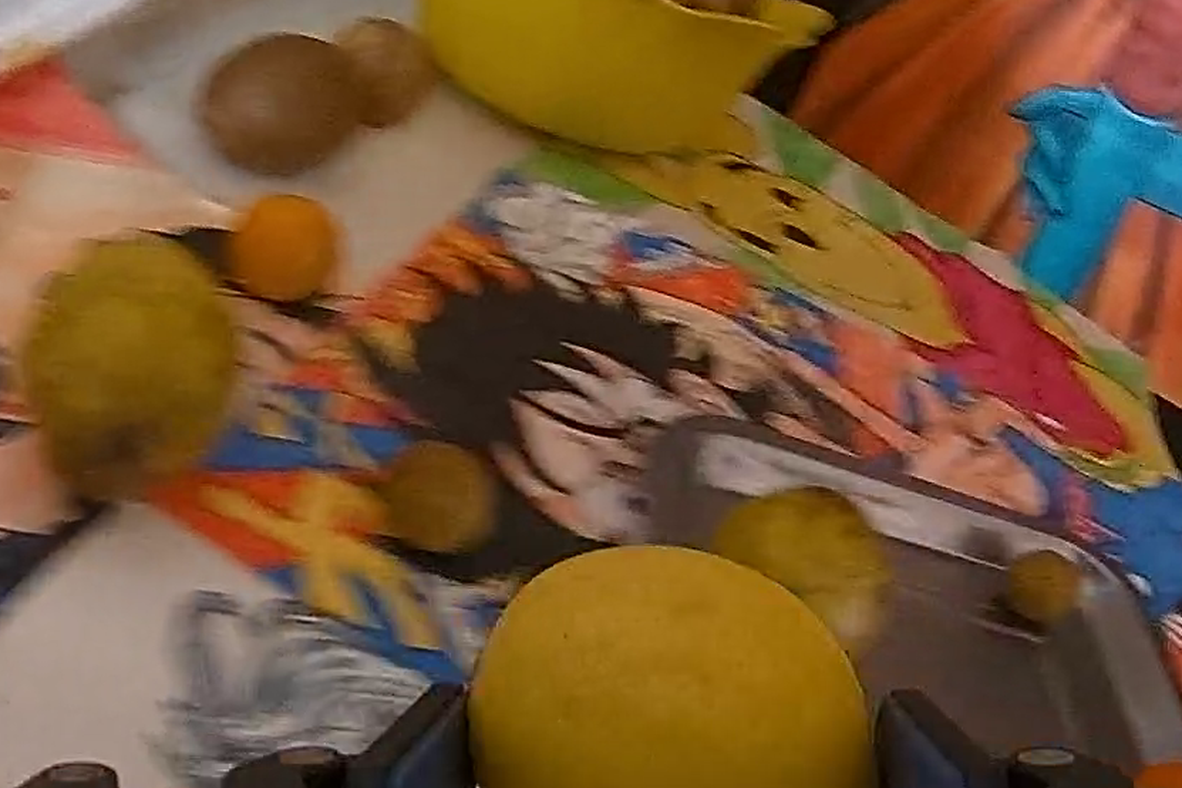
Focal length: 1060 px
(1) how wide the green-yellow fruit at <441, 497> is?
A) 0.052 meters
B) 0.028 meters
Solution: B
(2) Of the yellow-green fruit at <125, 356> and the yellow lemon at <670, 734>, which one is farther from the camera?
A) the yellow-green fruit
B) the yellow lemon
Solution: A
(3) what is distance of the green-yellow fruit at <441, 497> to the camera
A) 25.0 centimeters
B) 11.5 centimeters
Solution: A
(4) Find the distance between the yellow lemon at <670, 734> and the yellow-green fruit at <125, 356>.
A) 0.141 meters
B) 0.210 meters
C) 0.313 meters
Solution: A
